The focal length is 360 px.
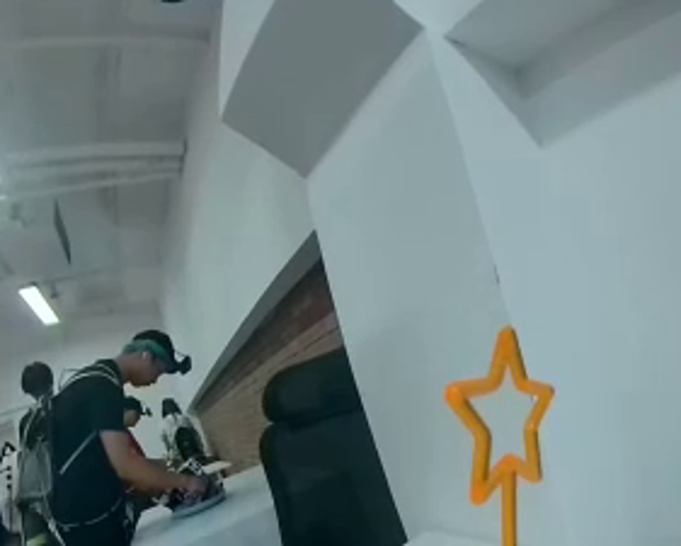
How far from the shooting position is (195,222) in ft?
7.659

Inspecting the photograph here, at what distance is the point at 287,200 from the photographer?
3.488ft

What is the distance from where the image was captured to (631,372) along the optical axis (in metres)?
0.371

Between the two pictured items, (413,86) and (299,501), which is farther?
(299,501)

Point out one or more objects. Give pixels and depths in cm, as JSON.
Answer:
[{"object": "stick", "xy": [502, 421], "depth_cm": 37.3}]

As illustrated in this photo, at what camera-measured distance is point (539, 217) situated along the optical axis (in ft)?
1.472

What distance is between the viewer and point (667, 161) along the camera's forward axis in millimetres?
343

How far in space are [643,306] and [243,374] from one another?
2.204 metres

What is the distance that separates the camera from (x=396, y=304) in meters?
0.551

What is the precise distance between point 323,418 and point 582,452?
68.5cm

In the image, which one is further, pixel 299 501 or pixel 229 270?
pixel 229 270

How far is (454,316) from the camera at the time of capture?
1.452ft

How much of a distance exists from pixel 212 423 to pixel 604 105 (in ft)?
13.810

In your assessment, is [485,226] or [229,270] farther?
[229,270]

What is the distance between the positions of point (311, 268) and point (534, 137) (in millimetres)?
794

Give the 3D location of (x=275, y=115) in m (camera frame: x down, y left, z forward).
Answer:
(-0.283, 0.128, 0.723)

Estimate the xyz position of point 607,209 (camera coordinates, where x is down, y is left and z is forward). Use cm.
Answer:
(-10.8, -33.9, 41.6)

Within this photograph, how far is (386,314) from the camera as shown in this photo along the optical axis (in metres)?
0.577
